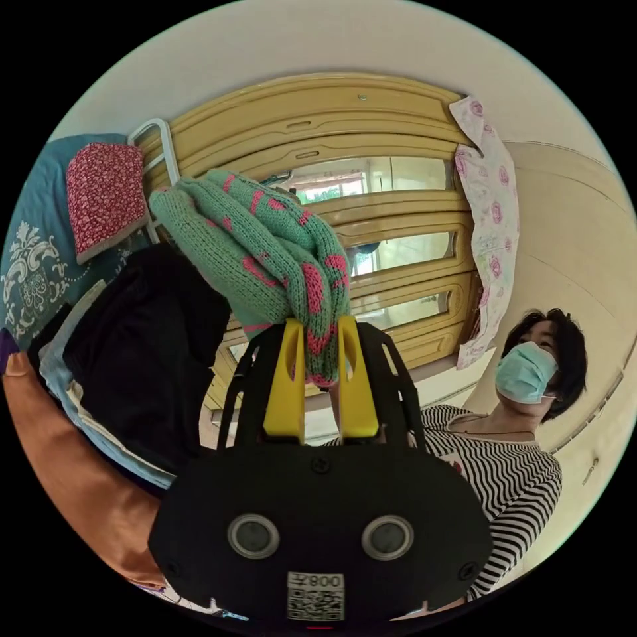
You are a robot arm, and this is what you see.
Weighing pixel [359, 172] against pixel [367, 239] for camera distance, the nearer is pixel [359, 172].
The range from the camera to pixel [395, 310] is 112.5 cm.
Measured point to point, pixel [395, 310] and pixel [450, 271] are 45.1 cm apart.
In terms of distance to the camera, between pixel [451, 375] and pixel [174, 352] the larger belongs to pixel [451, 375].
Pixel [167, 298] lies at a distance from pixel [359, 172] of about 86.5 cm.
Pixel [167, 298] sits 25.7 cm from the camera.
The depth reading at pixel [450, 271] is 98.6 cm.
